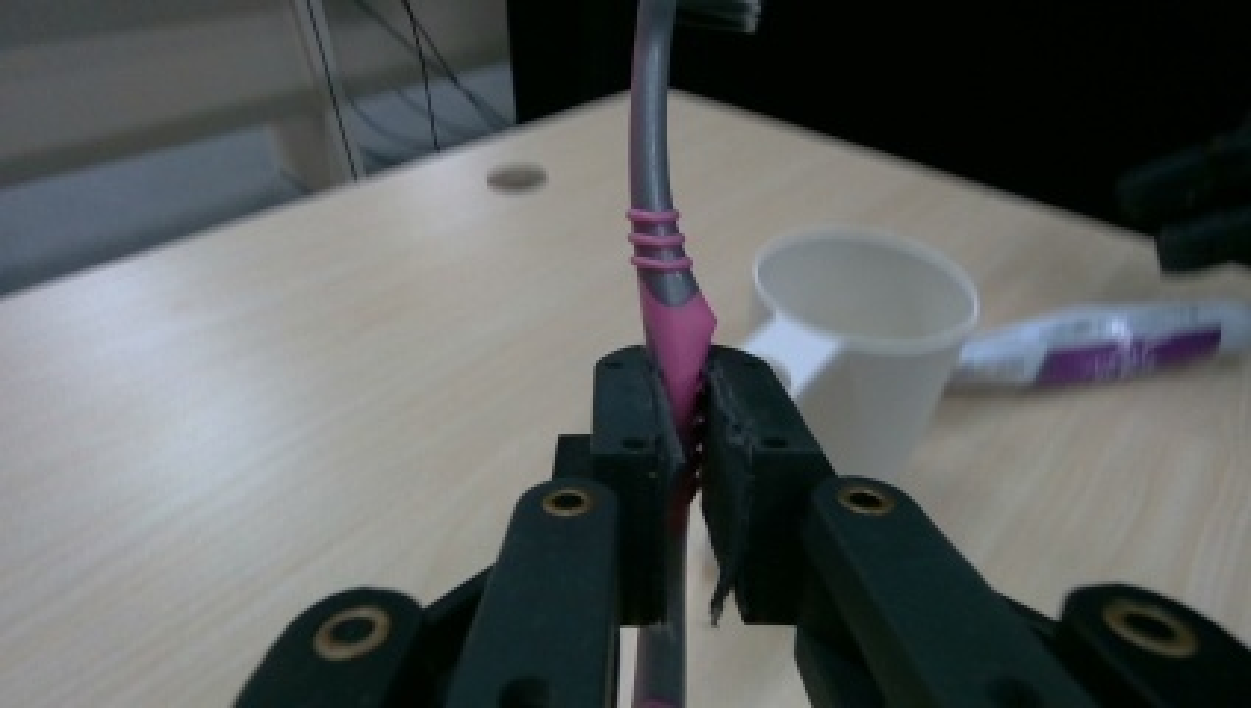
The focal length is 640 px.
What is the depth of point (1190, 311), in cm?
32.6
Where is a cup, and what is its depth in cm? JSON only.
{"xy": [865, 302], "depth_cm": 26.1}
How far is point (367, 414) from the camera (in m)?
0.305
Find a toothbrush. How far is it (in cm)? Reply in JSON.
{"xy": [680, 320], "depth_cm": 9.7}
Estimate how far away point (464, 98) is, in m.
1.833
